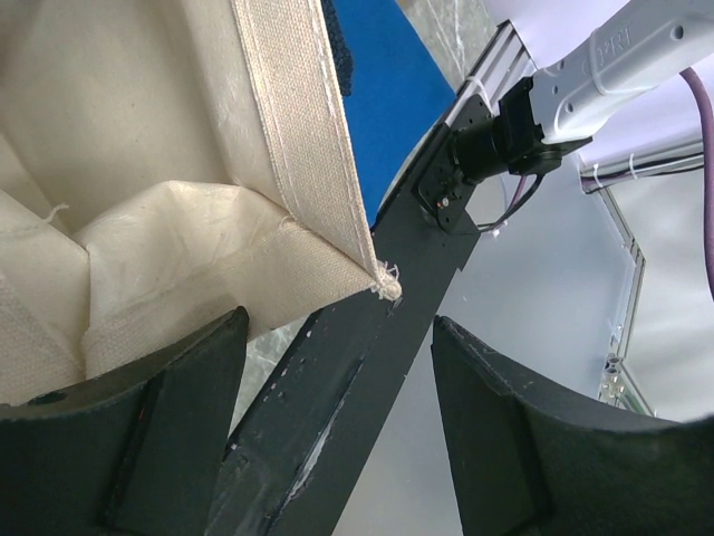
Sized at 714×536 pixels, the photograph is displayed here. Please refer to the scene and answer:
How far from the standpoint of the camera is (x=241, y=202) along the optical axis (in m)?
0.13

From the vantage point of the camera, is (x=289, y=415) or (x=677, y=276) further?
(x=677, y=276)

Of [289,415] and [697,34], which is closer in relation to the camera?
[697,34]

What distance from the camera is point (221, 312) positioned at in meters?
0.13

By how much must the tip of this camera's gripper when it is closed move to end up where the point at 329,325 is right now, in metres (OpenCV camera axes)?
(-0.017, 0.030, 0.235)

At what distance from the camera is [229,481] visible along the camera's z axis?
12.24 inches

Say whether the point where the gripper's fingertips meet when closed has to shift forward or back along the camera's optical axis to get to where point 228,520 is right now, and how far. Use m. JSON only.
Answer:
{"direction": "forward", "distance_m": 0.156}

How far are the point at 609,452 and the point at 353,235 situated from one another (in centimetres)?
7.6

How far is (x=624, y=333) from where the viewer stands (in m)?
0.78

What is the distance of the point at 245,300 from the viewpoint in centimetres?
13.2

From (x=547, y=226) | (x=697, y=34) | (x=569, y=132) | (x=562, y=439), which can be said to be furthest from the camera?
(x=547, y=226)

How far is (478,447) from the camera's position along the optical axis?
9.5 cm

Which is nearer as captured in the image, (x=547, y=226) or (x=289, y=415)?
(x=289, y=415)

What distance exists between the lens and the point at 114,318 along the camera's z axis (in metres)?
0.12

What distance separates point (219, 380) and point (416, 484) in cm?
36.7

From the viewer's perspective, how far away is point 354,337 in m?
0.40

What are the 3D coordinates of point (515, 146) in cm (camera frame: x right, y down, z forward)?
(15.6, -12.1, 42.3)

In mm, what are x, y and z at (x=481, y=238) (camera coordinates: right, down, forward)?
(156, -40, 543)

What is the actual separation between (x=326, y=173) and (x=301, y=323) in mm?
271

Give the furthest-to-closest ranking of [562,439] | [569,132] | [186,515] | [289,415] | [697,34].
[569,132], [289,415], [697,34], [186,515], [562,439]

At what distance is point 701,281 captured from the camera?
881 millimetres

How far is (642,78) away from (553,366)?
16.84 inches

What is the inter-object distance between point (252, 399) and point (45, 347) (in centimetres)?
23.6

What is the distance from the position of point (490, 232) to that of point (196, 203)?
480 millimetres

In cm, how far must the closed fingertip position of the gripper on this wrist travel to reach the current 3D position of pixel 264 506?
24.3

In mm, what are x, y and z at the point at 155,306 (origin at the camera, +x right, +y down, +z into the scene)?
(-57, 10, 124)

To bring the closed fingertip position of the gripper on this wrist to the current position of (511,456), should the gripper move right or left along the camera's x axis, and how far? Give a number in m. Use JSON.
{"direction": "right", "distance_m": 0.033}
